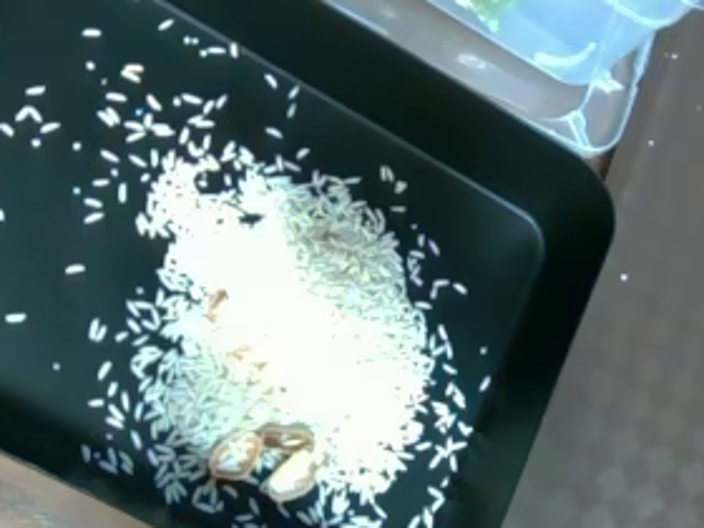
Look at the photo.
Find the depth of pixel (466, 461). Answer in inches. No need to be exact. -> 12 inches
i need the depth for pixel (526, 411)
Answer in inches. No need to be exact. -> 12 inches
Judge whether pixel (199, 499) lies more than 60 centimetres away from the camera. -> no
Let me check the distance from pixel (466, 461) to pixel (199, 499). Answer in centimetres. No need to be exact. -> 10 centimetres
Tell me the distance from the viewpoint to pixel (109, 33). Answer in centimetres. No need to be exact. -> 33 centimetres
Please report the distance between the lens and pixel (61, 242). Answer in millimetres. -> 296 millimetres
